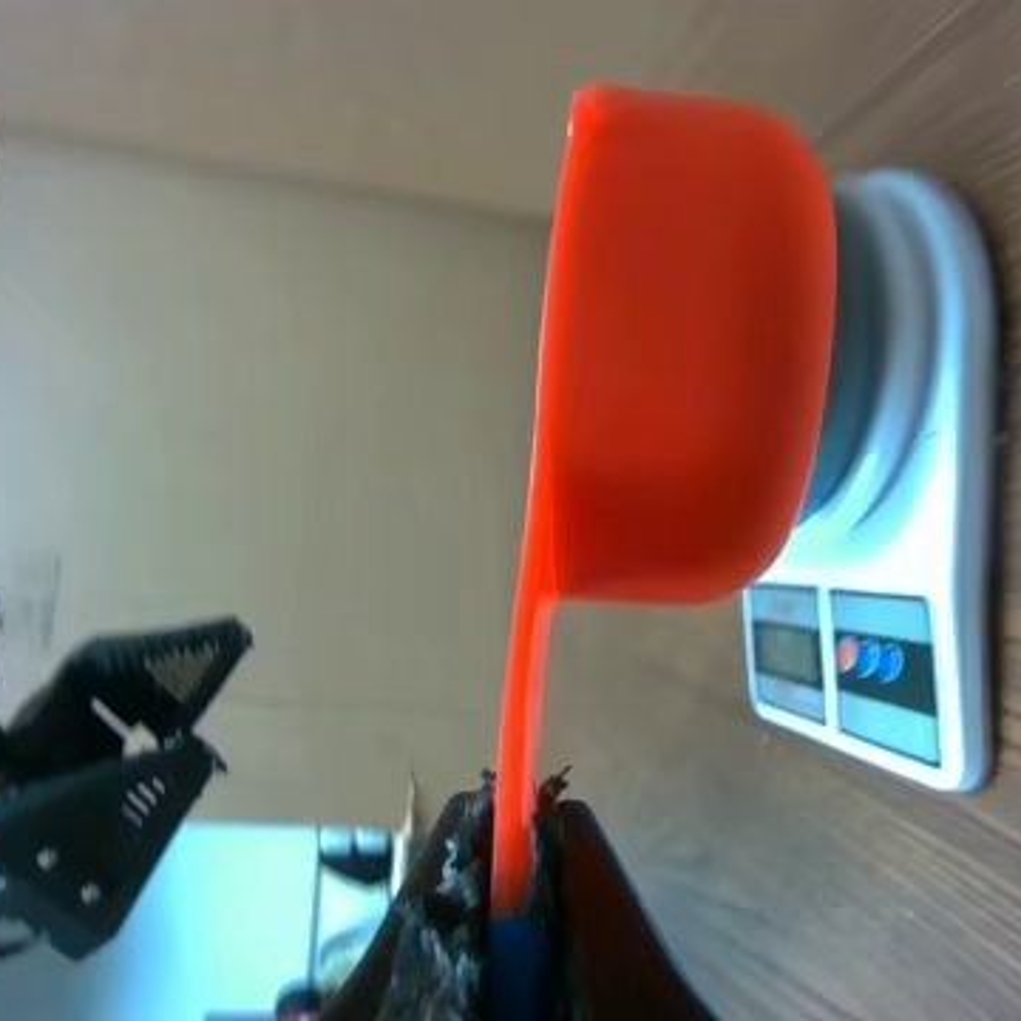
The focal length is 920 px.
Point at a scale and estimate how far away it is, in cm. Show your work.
Position in the image: (869, 605)
Opposite edges: (867, 760), (872, 173)
Size in pixels = √((872 - 867)² + (760 - 173)²) = 587 px
Actual size ≈ 21.0 cm
Distance = focal length × actual size / size in pixels = 920 × 21.0 / 587 = 32.9 cm
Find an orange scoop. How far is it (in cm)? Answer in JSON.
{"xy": [684, 350], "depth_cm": 9.3}
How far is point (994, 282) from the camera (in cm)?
31.0
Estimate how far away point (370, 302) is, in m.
1.061
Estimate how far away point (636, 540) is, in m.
0.098
